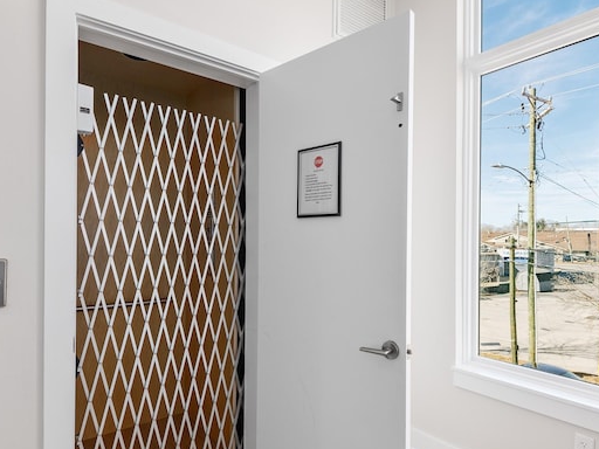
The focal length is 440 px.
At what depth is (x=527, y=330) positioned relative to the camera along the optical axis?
7.07 ft

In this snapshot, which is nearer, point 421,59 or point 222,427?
point 222,427

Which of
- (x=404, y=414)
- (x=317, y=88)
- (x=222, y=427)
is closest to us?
(x=404, y=414)

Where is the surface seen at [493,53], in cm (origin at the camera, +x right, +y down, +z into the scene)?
(102, -90, 230)

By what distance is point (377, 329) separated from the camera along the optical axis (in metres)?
1.57

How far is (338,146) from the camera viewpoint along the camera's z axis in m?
1.73

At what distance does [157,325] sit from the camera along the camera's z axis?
2435mm

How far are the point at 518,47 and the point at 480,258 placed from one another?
3.61 feet

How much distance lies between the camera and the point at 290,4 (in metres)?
2.19

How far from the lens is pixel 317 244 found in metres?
1.80

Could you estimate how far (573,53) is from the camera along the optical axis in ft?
6.65

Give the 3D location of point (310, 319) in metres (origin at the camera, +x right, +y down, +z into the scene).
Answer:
(0.05, 0.40, 1.81)

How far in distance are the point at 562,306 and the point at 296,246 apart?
51.4 inches

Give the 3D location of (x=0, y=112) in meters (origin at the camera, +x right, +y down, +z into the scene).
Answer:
(-0.94, -0.35, 1.43)

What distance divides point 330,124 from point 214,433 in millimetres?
1602

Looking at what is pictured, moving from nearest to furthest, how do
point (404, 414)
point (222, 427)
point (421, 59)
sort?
point (404, 414) → point (222, 427) → point (421, 59)

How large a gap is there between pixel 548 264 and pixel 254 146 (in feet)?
5.09

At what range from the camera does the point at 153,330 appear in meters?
2.42

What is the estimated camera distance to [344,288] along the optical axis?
169 centimetres

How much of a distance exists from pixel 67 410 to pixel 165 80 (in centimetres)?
192

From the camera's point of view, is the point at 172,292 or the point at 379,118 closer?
the point at 379,118

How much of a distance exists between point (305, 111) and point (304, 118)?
3 centimetres
